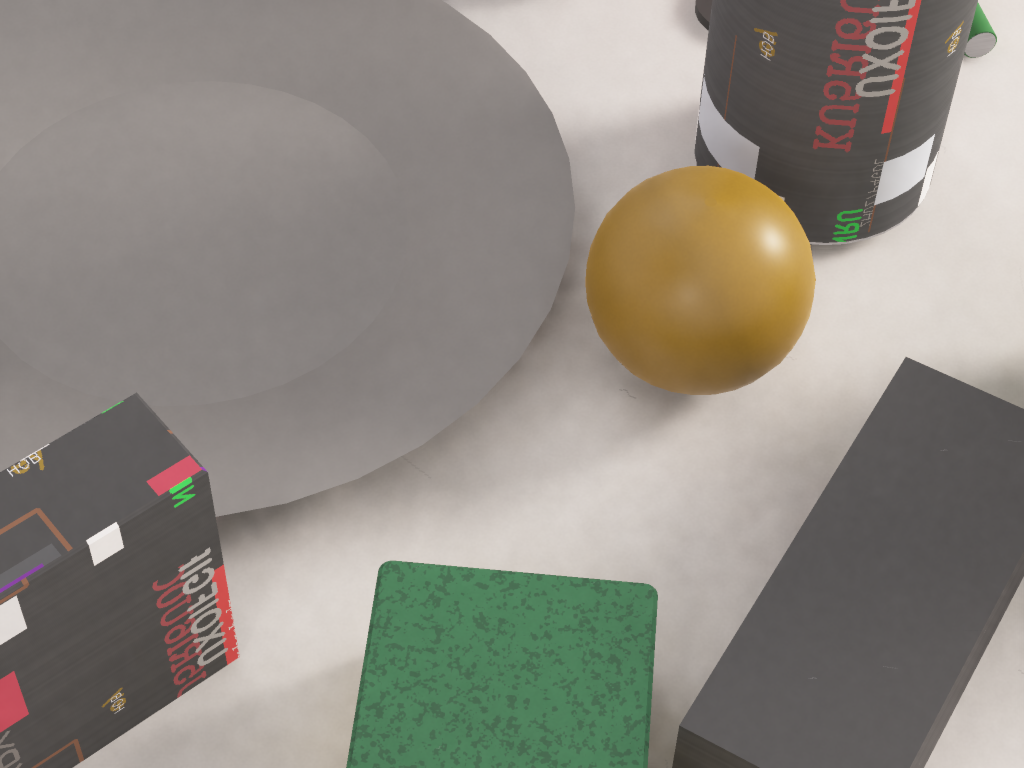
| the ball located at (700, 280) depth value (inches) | 18.7 |
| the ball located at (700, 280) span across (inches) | 2.2 |
